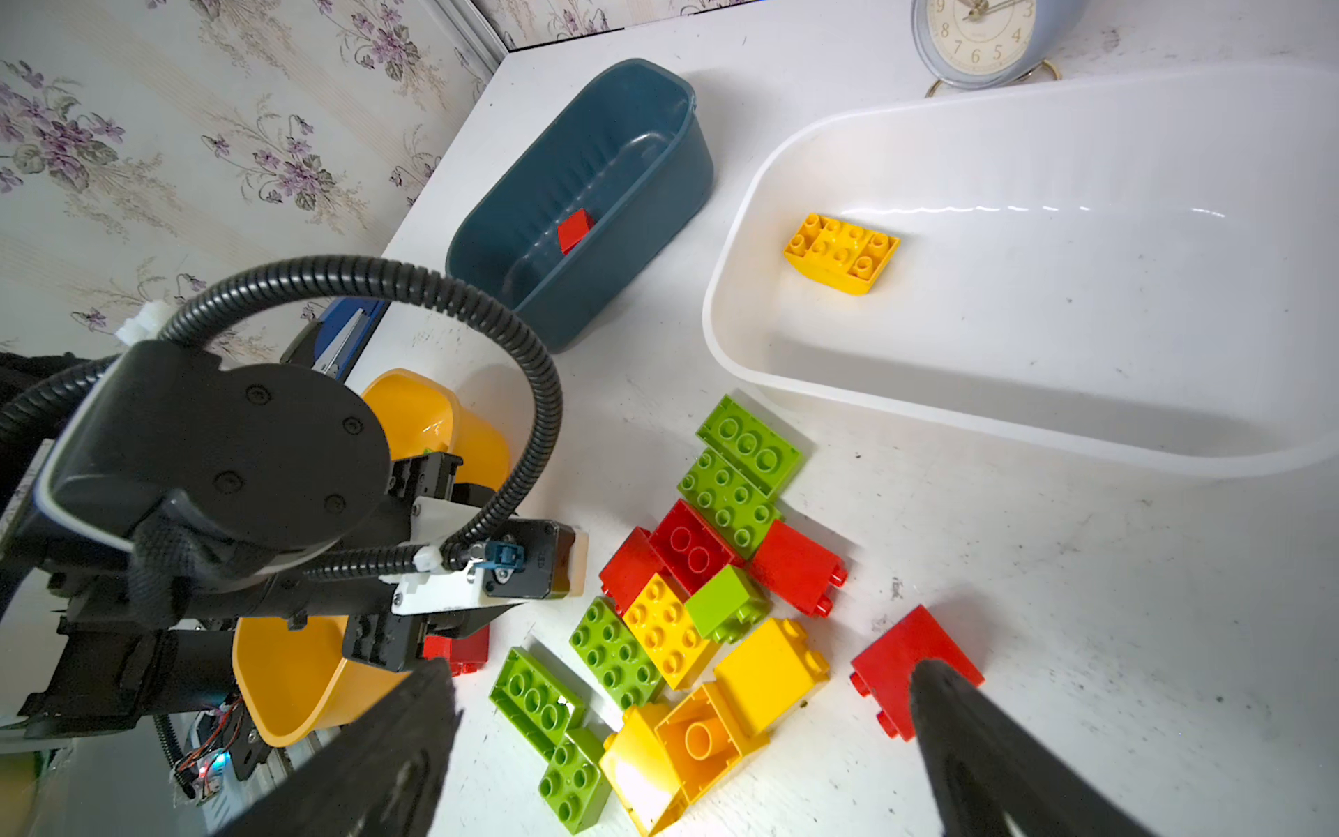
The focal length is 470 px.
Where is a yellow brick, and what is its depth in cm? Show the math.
Position in the image: (774, 669)
Edge pixels: (730, 703), (805, 643)
Apparent size = sqrt((805 - 730)**2 + (703 - 643)**2) = 96 px
Real size ~ 4.2 cm
Distance from the camera = focal length * real size / apparent size = 470 * 4.2 / 96 = 20.6 cm
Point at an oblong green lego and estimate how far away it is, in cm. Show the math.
Position in the image: (764, 457)
Edge pixels: (733, 467), (766, 425)
Apparent size = sqrt((766 - 733)**2 + (467 - 425)**2) = 53 px
Real size ~ 3.1 cm
Distance from the camera = focal length * real size / apparent size = 470 * 3.1 / 53 = 27.5 cm
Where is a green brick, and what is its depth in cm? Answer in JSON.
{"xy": [611, 652], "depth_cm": 27.6}
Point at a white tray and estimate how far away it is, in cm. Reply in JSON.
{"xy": [1099, 306], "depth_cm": 23.0}
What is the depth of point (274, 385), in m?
0.149
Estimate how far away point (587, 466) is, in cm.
34.8
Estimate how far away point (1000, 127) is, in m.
0.237
